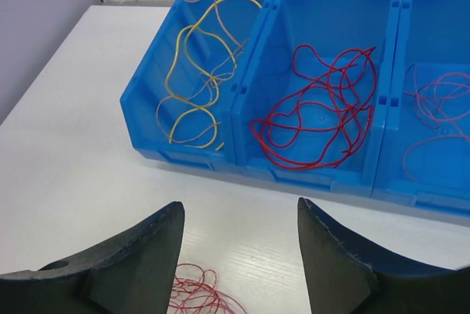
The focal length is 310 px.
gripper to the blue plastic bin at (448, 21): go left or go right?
Right.

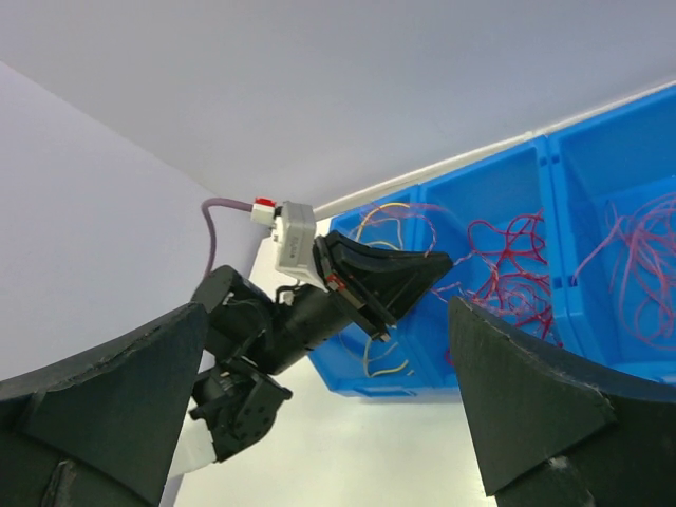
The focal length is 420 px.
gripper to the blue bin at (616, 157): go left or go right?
Right.

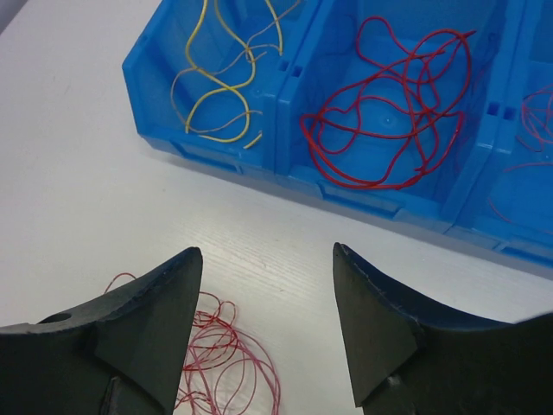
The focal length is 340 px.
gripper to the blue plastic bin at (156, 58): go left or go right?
Left.

